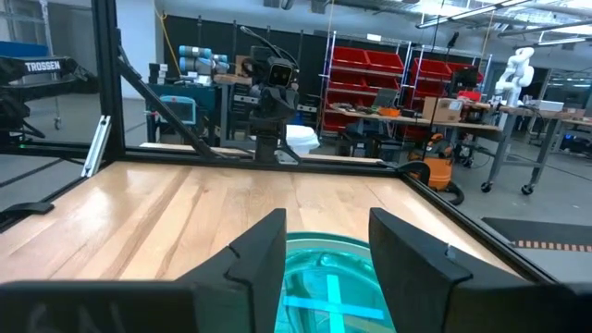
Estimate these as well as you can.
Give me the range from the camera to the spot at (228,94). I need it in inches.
I'd estimate 99.1 inches.

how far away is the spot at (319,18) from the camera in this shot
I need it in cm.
Estimated at 450.6 centimeters.

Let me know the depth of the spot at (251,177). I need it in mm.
It's 703 millimeters away.

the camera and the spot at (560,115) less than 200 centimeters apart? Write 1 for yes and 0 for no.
0

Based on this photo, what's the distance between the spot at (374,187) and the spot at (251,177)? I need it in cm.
Looks like 29.7 centimeters.

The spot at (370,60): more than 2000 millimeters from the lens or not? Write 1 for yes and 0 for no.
1

